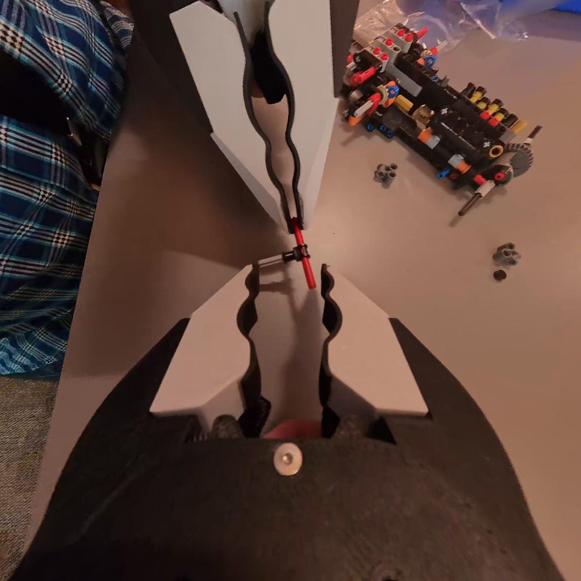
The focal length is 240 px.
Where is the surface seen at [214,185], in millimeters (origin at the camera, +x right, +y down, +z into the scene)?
(-56, -78, 182)

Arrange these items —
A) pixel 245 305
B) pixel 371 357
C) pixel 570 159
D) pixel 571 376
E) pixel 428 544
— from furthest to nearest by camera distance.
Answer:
pixel 570 159 > pixel 571 376 > pixel 245 305 > pixel 371 357 > pixel 428 544

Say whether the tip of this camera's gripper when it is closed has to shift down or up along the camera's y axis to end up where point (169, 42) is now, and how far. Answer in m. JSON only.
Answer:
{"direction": "up", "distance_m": 0.087}

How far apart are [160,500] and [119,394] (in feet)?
0.107

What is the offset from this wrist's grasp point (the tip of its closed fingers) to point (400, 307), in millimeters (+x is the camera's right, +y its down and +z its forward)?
(76, 27, 17)

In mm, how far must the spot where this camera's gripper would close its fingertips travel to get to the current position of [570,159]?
298

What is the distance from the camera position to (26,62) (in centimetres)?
10.9

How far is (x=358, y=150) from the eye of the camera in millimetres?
207

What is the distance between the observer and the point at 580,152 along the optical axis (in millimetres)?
236

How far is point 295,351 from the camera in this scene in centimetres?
15.3

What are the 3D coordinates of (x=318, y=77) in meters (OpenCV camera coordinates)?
(0.012, -0.093, 0.107)

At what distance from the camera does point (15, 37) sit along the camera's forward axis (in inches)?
4.13

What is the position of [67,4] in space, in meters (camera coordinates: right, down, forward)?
(-0.121, -0.155, 0.132)

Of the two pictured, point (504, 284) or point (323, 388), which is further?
point (504, 284)

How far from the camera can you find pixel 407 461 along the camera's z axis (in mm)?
49

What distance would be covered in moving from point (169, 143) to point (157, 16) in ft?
0.329

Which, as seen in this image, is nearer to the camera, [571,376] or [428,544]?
[428,544]

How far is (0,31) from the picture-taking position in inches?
3.97

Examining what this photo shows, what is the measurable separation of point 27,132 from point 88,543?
0.166 metres

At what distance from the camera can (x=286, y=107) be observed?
0.697 ft

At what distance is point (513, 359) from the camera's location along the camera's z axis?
0.167 m

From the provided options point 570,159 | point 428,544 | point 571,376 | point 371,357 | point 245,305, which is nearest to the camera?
point 428,544

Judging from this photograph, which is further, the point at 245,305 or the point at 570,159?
the point at 570,159

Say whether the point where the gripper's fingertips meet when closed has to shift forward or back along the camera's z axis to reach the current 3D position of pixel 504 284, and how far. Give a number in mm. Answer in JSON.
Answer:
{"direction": "forward", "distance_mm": 31}

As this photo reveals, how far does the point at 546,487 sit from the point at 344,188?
0.232 metres

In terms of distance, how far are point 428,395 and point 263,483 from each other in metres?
0.048

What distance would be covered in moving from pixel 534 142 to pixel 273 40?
0.909ft
